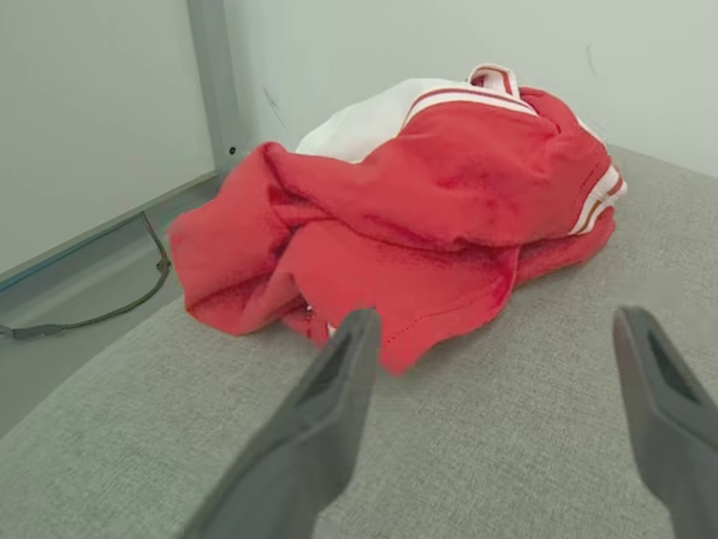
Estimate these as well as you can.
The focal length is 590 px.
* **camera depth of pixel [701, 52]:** 506 mm
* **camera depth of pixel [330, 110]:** 826 mm
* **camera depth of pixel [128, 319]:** 801 mm
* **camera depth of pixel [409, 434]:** 236 mm
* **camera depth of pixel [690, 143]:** 549 mm
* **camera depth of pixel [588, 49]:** 574 mm
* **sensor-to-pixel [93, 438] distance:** 252 mm
